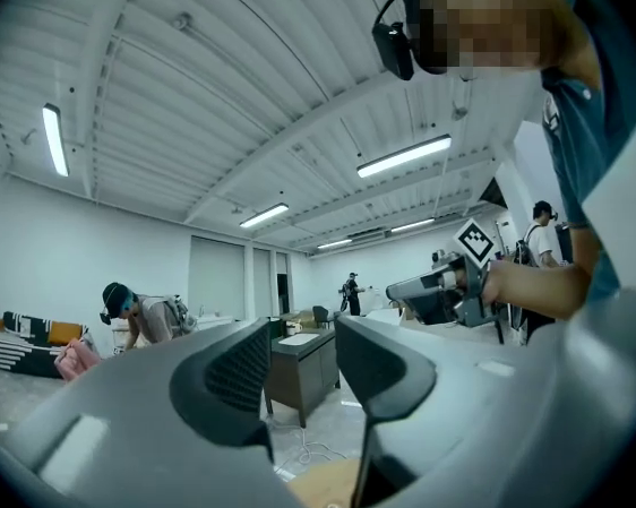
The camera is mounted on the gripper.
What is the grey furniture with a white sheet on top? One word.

Desk

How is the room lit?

It is lit by long, bright tube lights on the ceiling.

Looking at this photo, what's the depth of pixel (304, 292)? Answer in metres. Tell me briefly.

5.41 meters from the camera.

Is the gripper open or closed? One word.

Open

